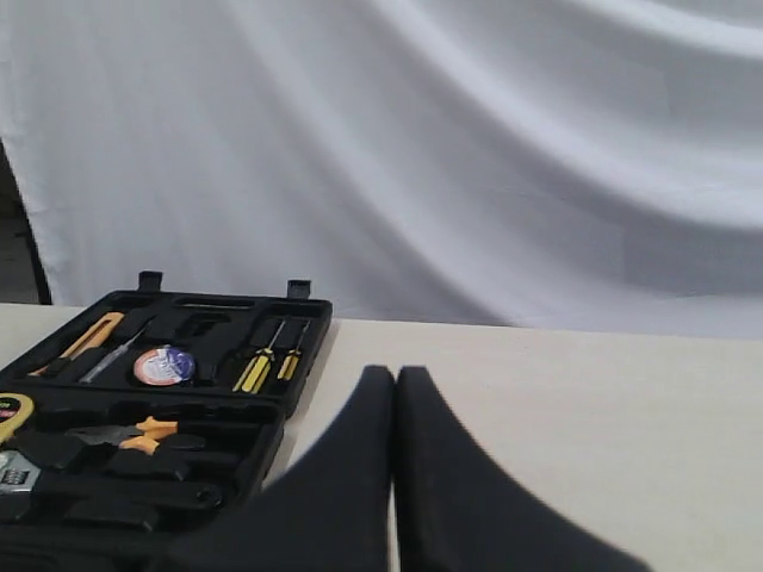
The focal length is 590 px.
the tape roll camera depth (cm) = 54.8
the toolbox camera depth (cm) = 58.9
Euclidean the toolbox at column 305, row 356–the tape roll at column 165, row 364 (cm) = 13.1
the tape roll measured width (cm) = 5.3
